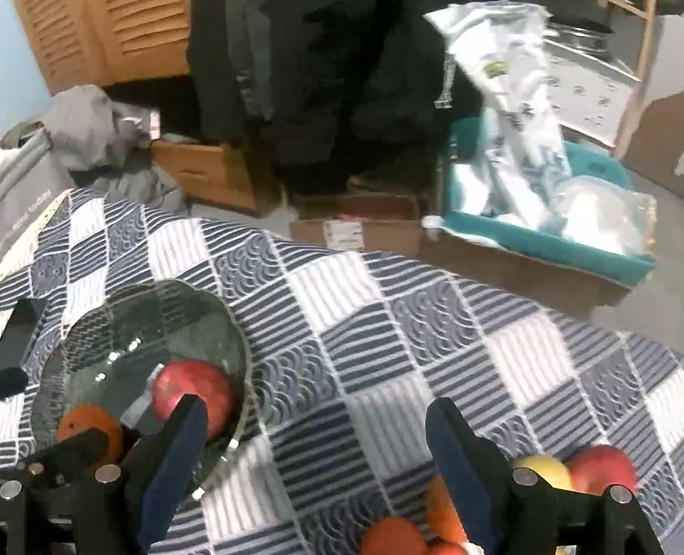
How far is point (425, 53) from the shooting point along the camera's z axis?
455 millimetres

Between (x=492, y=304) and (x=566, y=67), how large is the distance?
51.4 cm

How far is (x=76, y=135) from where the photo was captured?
24.49 inches

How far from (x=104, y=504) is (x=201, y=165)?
93.4 centimetres

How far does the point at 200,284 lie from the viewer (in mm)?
387

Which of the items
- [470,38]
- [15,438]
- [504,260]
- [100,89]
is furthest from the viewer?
[100,89]

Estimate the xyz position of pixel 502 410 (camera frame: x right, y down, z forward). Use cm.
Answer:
(14.8, 11.6, 29.1)

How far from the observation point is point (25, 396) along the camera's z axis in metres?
0.29

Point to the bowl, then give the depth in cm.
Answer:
(190, 306), 35.7 cm

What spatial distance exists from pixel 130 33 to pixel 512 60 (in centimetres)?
77.9

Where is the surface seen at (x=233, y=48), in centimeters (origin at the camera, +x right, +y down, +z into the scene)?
(-17.0, -38.5, 49.8)

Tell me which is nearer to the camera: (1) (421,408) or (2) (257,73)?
(1) (421,408)

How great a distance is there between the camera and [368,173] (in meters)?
0.88

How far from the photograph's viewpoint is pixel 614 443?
259 millimetres

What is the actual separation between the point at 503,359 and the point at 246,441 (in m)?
0.24

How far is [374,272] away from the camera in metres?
0.36

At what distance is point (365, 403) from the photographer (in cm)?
28.3

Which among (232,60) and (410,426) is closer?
(410,426)
